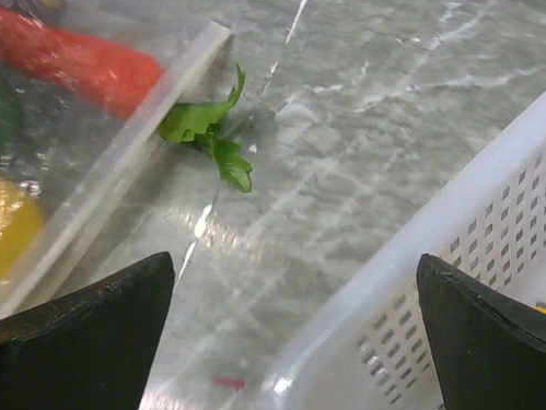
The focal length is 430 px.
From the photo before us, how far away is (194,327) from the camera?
0.756 ft

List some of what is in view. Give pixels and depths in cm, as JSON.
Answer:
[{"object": "stiffer zip strip", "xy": [158, 104], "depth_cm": 26.0}]

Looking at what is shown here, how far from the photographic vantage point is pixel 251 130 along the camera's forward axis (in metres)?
0.261

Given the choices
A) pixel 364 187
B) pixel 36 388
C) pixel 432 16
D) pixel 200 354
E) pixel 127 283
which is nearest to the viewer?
pixel 36 388

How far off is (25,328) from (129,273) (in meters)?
0.038

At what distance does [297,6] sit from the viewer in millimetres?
286

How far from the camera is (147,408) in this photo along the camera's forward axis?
22.0 centimetres

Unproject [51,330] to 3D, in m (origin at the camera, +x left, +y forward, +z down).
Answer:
(0.043, 0.086, 0.024)

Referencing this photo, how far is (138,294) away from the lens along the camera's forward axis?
12.5 centimetres

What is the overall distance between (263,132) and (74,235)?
0.119m

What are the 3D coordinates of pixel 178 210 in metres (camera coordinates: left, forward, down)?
(0.053, 0.249, 0.003)

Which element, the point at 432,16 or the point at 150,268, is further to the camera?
the point at 432,16

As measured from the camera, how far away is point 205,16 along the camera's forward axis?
28.6cm

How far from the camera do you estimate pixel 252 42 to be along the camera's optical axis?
27.9 cm

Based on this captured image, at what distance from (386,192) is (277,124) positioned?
0.254 ft

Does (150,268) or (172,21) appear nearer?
(150,268)

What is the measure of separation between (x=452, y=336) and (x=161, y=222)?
17.8cm

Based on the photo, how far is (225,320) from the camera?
231 mm
